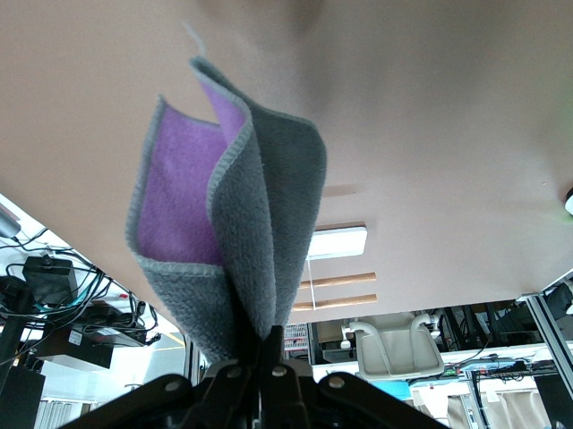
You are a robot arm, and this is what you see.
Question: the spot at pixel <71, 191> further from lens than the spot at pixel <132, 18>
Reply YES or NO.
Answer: YES

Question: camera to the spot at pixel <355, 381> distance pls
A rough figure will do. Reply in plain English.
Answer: Maybe 0.11 m.

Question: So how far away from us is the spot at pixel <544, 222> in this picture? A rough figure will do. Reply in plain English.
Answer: It's about 0.73 m away.

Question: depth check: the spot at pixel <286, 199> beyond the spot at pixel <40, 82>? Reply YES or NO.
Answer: NO

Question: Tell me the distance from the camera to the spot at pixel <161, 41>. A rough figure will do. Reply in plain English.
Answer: Estimated at 0.35 m.

